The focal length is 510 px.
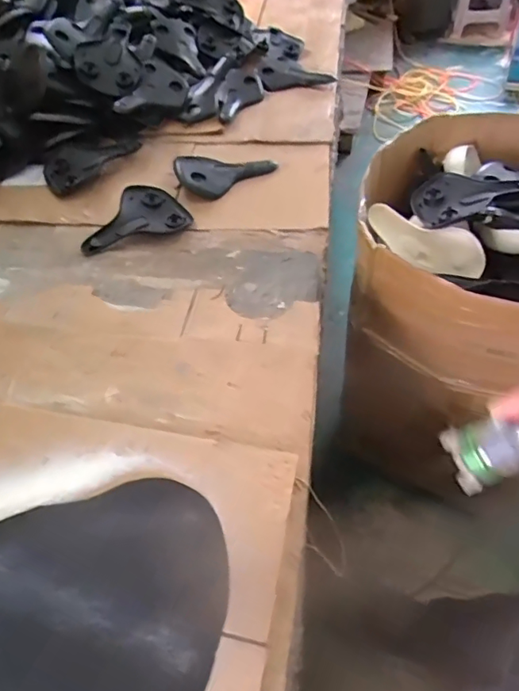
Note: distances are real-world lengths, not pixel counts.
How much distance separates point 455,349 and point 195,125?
3.157 feet

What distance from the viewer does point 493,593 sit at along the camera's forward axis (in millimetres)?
1283

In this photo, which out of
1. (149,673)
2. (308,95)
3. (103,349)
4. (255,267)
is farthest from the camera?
(308,95)

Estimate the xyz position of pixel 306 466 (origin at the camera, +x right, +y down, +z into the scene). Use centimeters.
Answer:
(6.9, 17.7, 75.2)

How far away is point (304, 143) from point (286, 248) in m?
0.472

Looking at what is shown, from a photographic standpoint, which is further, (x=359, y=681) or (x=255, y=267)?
(x=359, y=681)

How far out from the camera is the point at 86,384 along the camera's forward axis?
0.829 meters

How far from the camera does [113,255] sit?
1096 mm

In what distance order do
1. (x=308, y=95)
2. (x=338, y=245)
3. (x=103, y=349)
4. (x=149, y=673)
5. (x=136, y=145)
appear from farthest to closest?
(x=338, y=245), (x=308, y=95), (x=136, y=145), (x=103, y=349), (x=149, y=673)

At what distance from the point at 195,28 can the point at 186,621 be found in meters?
1.774

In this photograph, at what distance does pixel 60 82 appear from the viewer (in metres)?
1.366

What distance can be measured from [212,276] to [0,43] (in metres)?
1.056

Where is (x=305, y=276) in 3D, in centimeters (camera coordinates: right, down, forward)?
(9.0, -13.8, 102.2)

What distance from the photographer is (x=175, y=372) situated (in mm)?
844

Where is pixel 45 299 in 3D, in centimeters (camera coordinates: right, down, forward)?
(-41.6, -9.0, 98.1)

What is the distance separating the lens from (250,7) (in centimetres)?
213.7

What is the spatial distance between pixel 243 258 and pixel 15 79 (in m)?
0.843

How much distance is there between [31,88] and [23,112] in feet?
0.215

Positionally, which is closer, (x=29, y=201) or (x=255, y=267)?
(x=255, y=267)

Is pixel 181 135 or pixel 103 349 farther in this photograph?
pixel 181 135

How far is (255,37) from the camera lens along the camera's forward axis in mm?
1774

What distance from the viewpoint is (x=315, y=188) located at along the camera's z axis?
4.258 feet

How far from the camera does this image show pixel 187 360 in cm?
85.8
